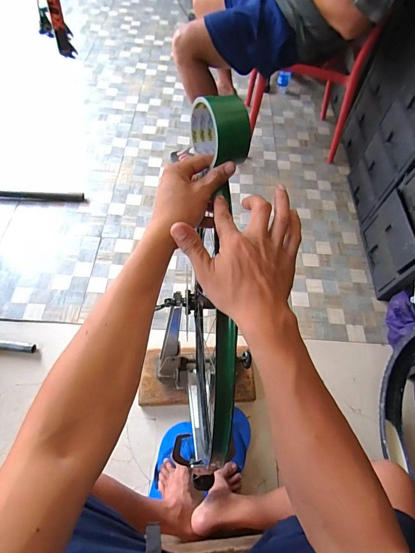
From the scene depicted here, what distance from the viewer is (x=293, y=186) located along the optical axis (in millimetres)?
1666

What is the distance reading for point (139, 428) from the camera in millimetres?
1024

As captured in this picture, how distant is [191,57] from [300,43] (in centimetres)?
43.6

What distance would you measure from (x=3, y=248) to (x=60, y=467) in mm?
1346

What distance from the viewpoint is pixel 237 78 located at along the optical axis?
207.1 centimetres

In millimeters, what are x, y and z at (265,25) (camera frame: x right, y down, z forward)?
(226, -973, 1263)

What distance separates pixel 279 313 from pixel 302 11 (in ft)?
4.583

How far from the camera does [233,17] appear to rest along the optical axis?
1.242 metres

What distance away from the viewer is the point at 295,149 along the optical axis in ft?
5.888

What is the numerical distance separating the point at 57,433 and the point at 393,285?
126.3 cm

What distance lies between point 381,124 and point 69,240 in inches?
56.42

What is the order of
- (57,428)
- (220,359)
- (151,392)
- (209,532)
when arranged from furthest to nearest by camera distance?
(151,392)
(209,532)
(220,359)
(57,428)

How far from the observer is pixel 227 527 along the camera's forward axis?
75.5cm

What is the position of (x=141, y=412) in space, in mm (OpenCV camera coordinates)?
(-213, 439, 1048)

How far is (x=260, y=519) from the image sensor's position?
73.5 centimetres

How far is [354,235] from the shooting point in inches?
58.87

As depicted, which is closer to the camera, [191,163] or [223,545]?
[191,163]

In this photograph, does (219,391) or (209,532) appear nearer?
(219,391)

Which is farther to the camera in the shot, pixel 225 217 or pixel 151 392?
pixel 151 392

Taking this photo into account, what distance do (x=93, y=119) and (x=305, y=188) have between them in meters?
1.235

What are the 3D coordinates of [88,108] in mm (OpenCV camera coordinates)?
(-687, -972, 1886)

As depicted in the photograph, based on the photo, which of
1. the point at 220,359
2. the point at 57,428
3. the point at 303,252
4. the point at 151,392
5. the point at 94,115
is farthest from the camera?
the point at 94,115

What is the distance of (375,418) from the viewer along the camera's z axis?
1074mm
